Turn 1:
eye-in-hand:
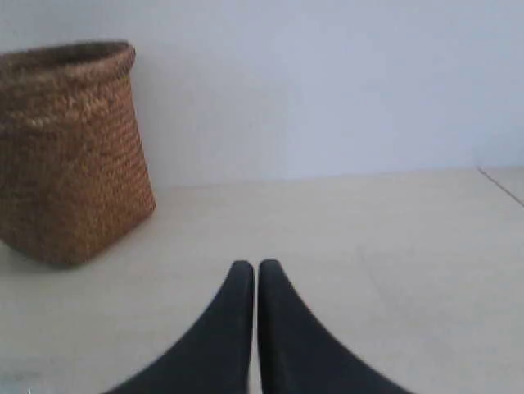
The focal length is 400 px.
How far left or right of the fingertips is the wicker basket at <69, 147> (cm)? left by 20.5
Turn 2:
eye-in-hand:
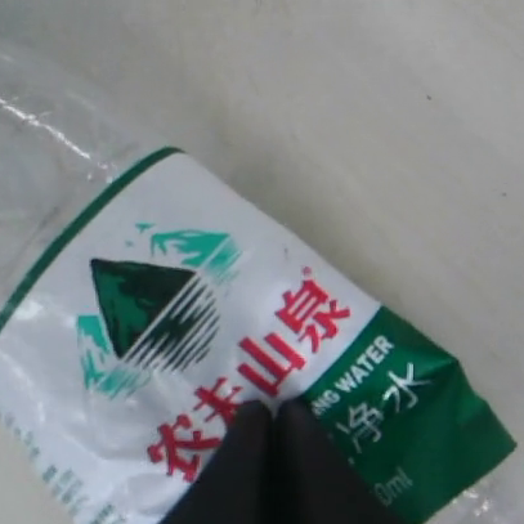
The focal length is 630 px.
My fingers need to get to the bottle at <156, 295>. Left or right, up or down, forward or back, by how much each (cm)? left by 2.3, then up by 2.7, then forward by 1.0
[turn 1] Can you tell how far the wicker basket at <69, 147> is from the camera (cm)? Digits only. 44.6
